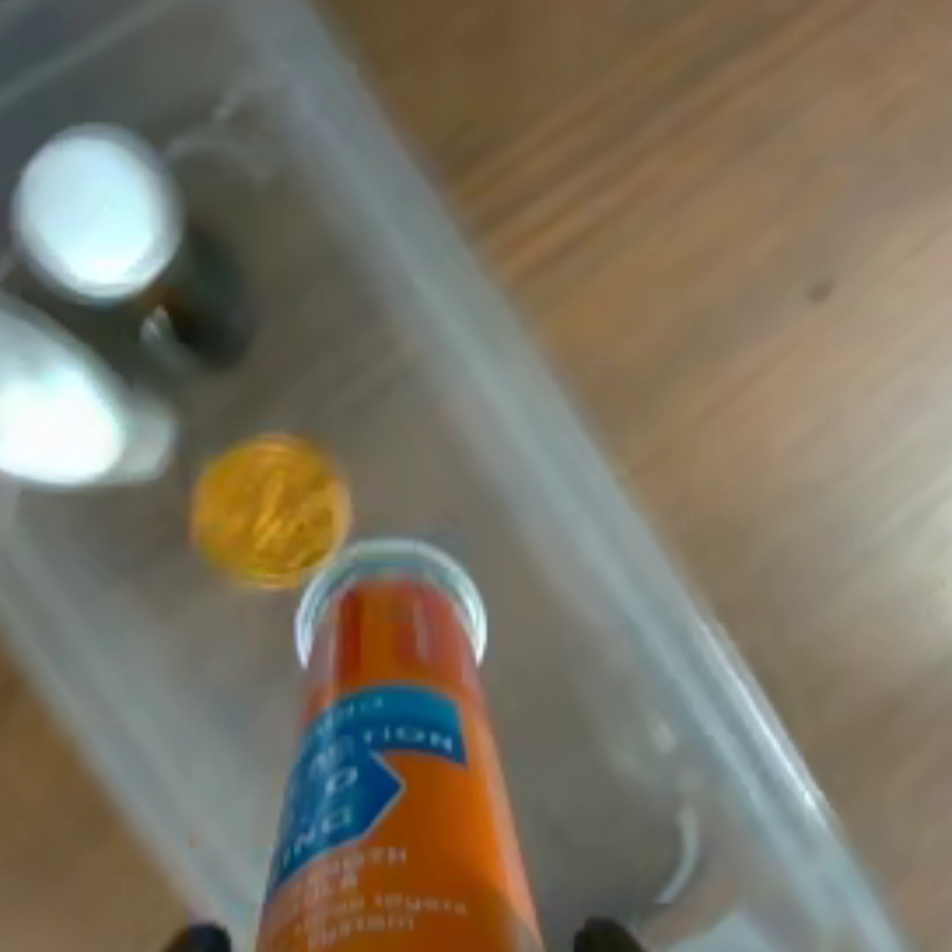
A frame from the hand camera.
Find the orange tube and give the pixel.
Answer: <386, 824>
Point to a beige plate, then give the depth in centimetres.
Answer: Can't see any beige plate.
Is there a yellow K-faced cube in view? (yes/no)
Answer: No.
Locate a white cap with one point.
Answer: <117, 222>
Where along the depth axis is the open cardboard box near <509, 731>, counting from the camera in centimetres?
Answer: No open cardboard box visible.
